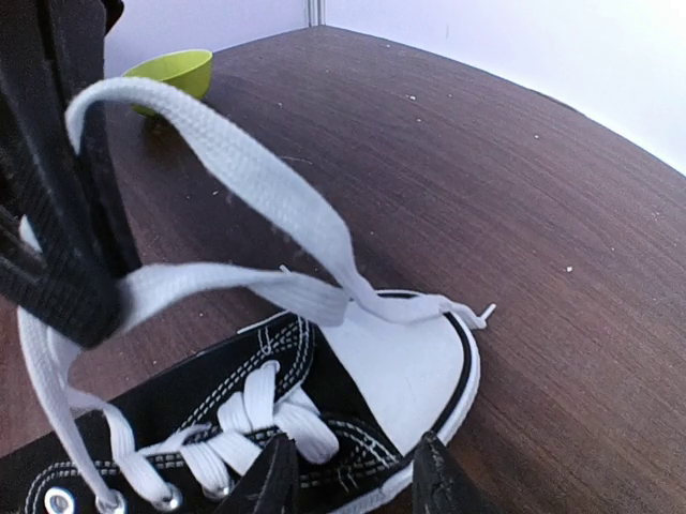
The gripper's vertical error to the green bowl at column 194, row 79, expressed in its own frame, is 0.12 m up.
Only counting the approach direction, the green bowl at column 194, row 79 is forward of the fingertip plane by 0.30 m.
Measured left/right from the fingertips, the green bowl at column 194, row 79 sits 0.16 m left.
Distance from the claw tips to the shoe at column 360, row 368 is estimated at 0.03 m.
